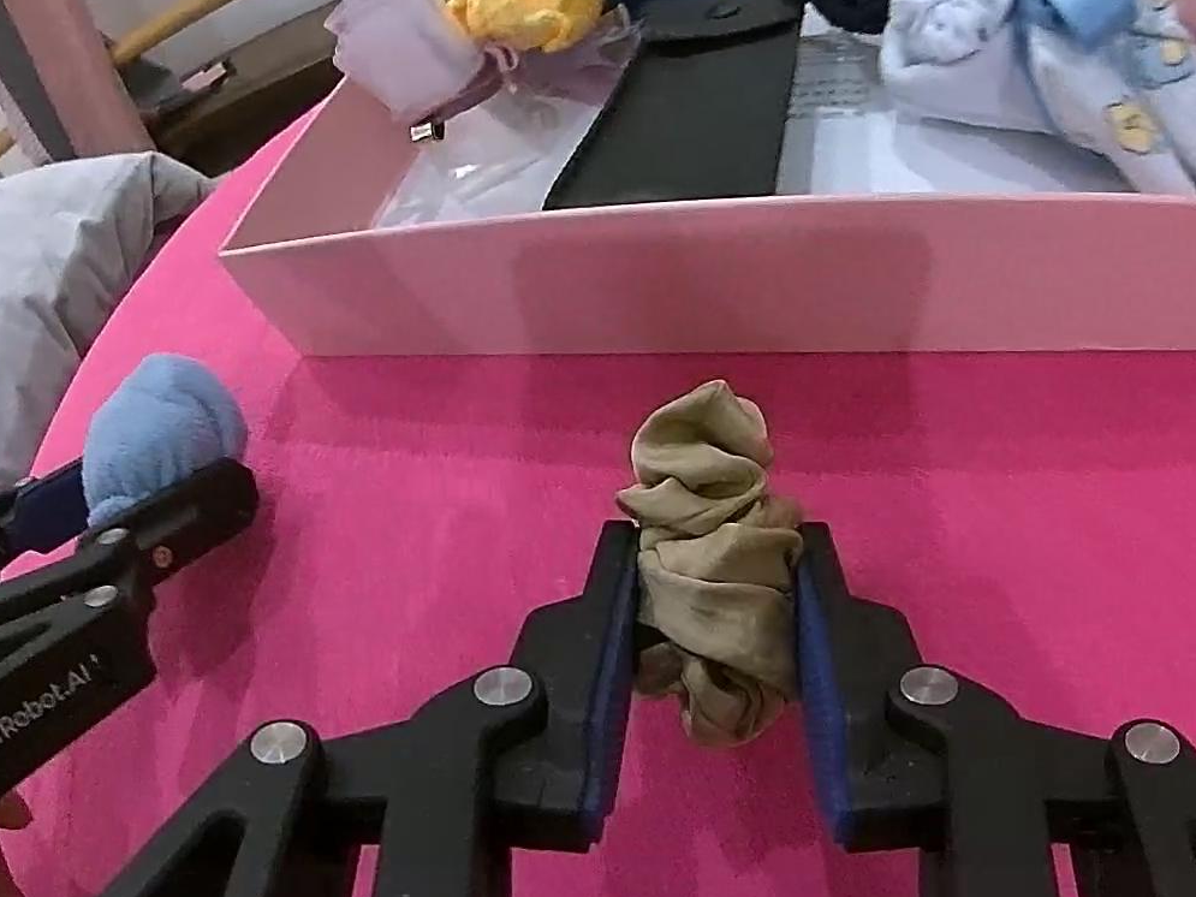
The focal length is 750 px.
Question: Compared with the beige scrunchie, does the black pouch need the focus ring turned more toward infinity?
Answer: Yes.

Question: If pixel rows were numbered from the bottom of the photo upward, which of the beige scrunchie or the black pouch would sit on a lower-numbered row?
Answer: The beige scrunchie.

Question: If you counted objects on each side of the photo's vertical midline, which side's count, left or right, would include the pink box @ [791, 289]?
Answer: Right.

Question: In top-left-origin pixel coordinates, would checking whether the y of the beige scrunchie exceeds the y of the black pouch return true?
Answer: Yes.

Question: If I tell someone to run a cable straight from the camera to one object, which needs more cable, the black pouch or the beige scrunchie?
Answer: The black pouch.

